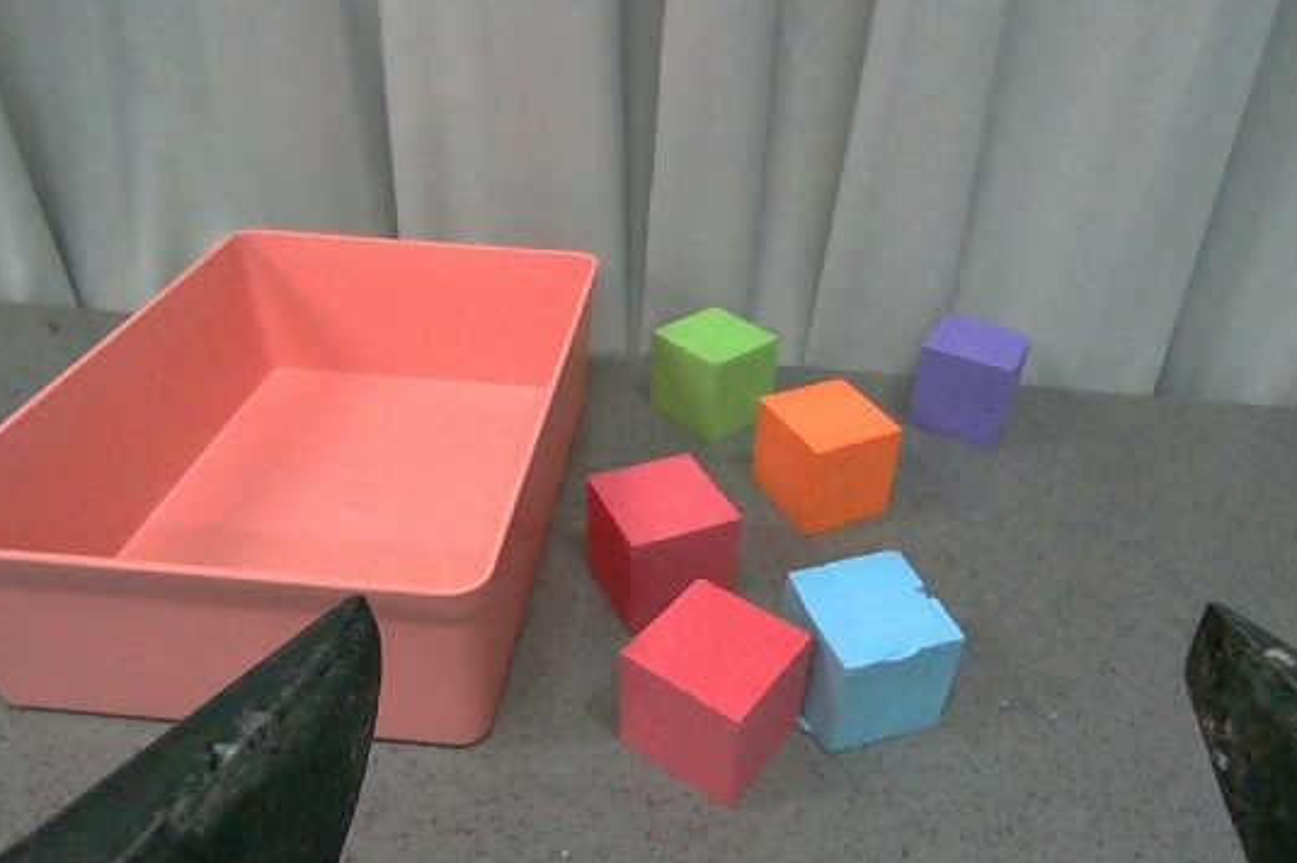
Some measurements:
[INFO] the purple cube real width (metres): 0.06
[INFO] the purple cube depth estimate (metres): 0.63
